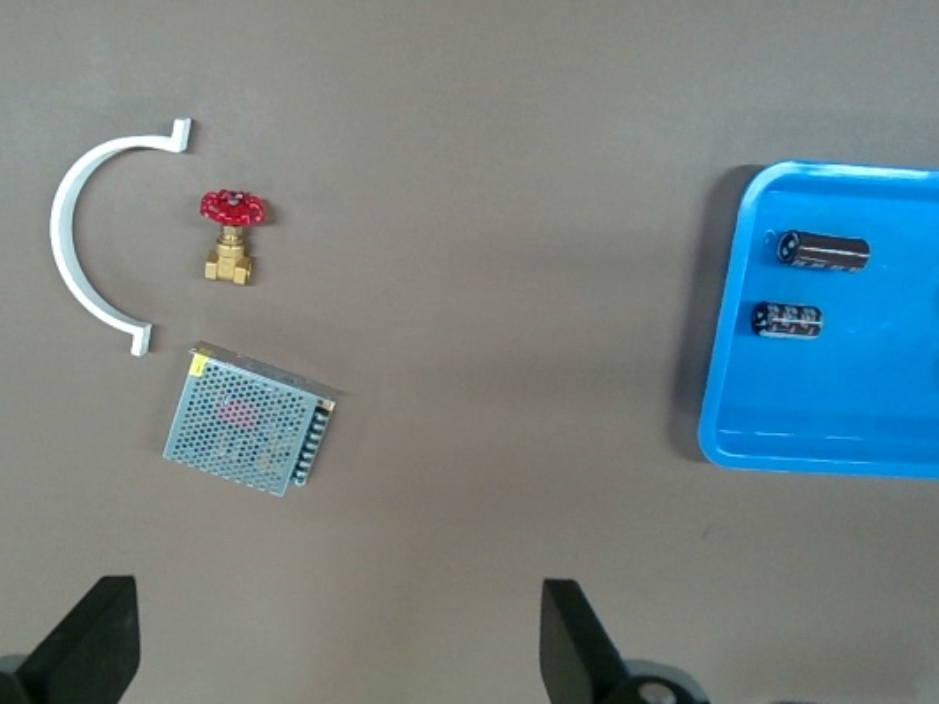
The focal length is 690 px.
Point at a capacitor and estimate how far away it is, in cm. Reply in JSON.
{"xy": [798, 248], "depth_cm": 55.8}
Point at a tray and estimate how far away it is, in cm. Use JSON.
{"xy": [842, 402], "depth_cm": 62.0}
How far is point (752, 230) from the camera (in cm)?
54.8
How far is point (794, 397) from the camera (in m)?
0.619
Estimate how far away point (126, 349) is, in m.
0.602
